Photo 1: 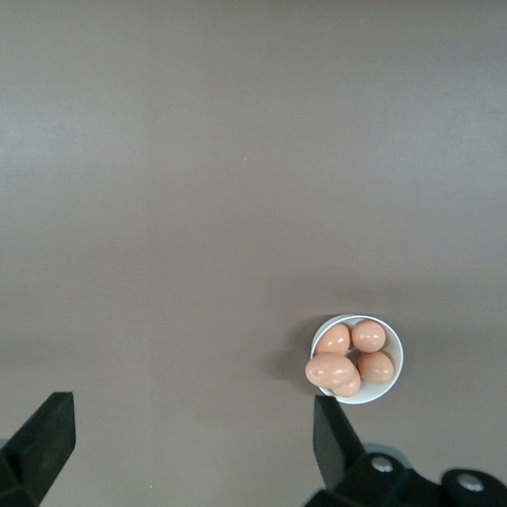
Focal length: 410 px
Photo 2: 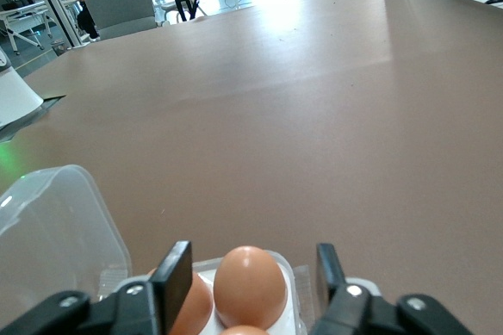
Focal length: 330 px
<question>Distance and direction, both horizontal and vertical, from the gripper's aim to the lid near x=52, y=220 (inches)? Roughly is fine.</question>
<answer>left by 4, up by 1</answer>
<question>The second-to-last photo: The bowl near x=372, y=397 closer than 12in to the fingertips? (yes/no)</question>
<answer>No.</answer>
